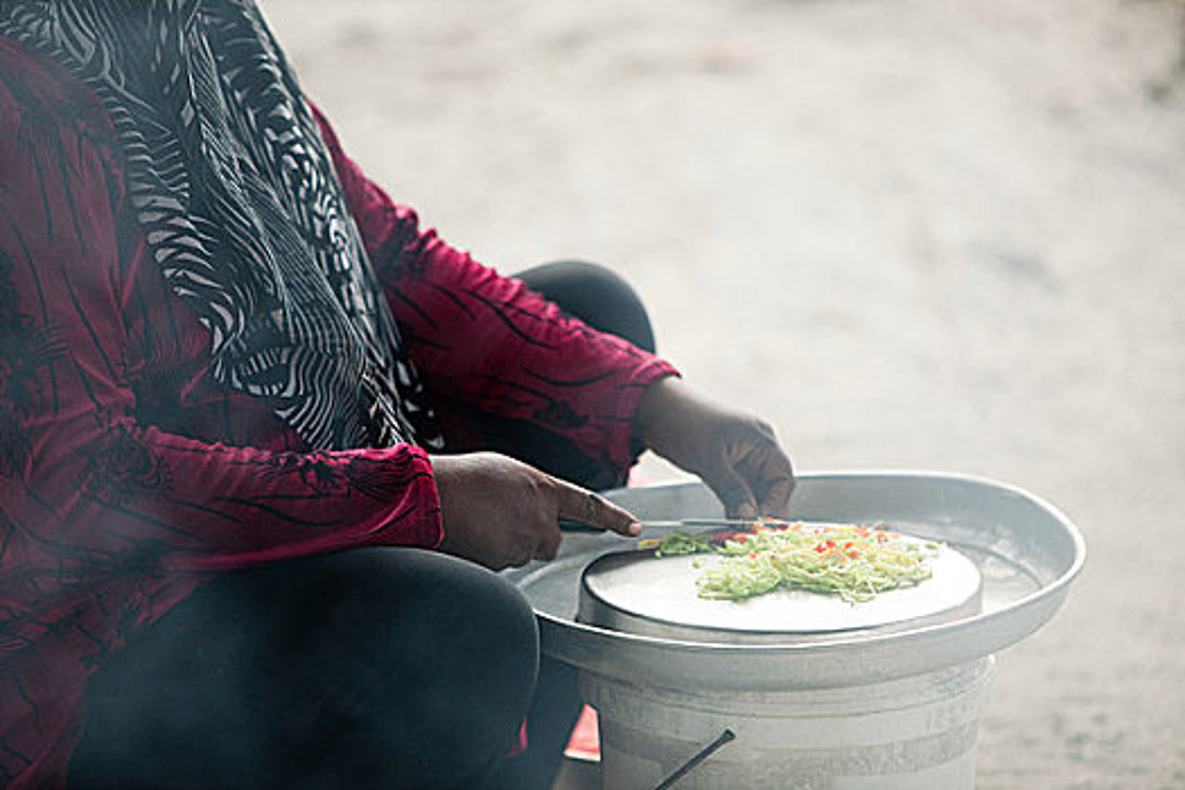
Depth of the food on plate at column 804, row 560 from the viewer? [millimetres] 1699
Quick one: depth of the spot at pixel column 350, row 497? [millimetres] 1546
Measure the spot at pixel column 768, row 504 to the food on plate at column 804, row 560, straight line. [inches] 8.3
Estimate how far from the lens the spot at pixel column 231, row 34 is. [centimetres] 173.6
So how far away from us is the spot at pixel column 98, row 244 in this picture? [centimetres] 147.5
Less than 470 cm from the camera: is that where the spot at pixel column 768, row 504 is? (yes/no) Yes
